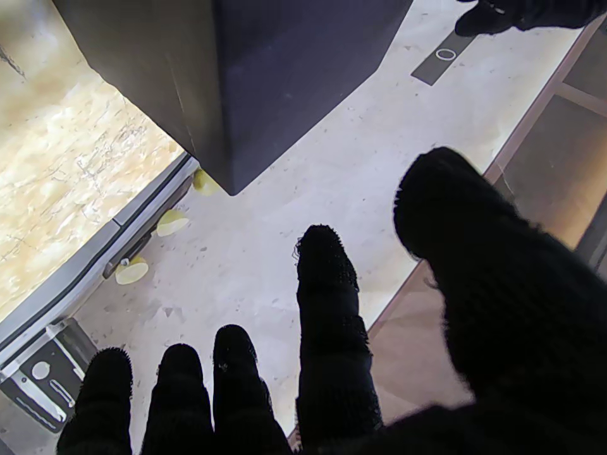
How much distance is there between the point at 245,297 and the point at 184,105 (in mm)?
288

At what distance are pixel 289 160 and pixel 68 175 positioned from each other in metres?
0.27

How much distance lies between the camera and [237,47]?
0.379 feet

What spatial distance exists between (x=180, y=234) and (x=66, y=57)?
261 millimetres

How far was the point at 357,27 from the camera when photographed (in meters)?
0.19

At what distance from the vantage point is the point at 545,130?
0.50 metres

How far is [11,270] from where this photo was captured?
31.0cm

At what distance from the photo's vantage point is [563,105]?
0.52m

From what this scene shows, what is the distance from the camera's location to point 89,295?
1.380 feet

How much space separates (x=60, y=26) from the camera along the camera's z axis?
0.20m

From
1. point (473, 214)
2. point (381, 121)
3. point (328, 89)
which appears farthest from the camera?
point (381, 121)

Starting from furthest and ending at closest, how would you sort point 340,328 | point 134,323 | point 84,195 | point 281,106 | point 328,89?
point 134,323 > point 84,195 > point 328,89 > point 281,106 > point 340,328

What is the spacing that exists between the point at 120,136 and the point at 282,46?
239 millimetres

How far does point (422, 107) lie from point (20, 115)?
1.577 feet

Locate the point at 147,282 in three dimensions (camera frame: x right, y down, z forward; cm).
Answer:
(-20.0, 7.0, 42.3)

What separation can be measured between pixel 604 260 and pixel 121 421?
522 millimetres

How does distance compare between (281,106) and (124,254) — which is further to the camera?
(124,254)

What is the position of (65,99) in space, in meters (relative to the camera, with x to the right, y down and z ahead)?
(-0.175, -0.094, 0.236)

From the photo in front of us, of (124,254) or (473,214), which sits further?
(124,254)

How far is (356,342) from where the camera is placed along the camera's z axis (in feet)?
0.36

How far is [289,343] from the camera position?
1.295ft

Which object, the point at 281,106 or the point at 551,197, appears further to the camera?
the point at 551,197

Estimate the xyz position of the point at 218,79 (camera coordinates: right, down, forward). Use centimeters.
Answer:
(-3.1, -5.5, 12.4)
